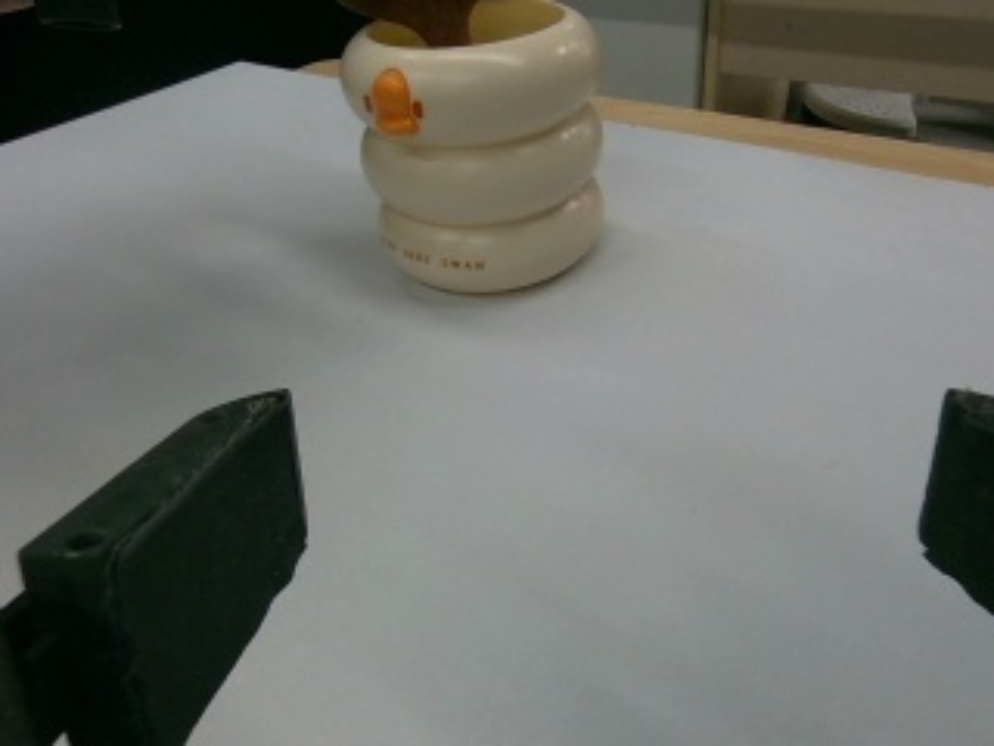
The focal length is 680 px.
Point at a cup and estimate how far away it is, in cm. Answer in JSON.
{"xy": [483, 141], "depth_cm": 24.6}
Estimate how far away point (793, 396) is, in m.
0.23
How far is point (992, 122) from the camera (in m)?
1.76
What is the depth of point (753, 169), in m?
0.37
